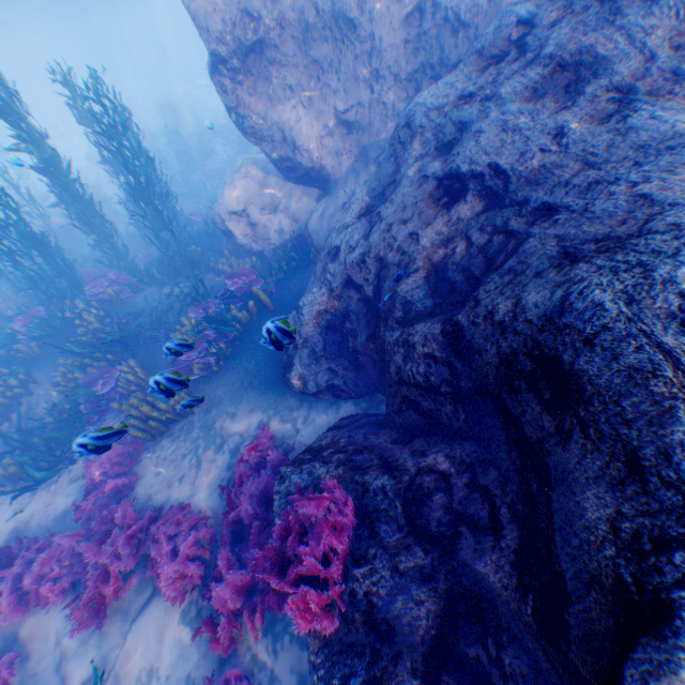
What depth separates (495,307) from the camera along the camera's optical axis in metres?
3.37

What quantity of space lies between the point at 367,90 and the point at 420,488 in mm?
9675

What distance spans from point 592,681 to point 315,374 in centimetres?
522

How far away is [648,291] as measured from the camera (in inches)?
93.4

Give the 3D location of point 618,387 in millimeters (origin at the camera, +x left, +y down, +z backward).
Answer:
(-1892, 312, -2352)

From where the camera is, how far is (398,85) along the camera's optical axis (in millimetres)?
8719

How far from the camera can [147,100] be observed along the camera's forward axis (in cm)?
3300

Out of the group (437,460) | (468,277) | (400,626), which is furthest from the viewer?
(468,277)

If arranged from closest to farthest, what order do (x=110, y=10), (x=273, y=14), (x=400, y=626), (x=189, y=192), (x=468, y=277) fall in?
(x=400, y=626) < (x=468, y=277) < (x=273, y=14) < (x=189, y=192) < (x=110, y=10)

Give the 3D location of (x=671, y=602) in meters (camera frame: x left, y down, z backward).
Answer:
(-1.79, 1.41, -1.87)

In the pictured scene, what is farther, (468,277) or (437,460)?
(468,277)

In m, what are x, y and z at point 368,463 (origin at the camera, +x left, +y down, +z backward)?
(-0.34, 1.56, -4.39)

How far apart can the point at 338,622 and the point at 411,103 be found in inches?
320

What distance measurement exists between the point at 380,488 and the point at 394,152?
245 inches

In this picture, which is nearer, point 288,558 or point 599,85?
point 288,558

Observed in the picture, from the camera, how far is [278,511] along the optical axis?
4246 millimetres

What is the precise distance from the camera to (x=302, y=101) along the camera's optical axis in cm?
927

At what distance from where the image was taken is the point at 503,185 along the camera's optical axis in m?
4.69

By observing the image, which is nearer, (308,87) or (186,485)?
(186,485)

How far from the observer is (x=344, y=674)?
3.17 metres

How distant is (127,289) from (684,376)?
1272 centimetres

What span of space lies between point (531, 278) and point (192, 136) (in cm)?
2719

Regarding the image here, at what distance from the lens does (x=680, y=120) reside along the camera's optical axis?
3441 mm
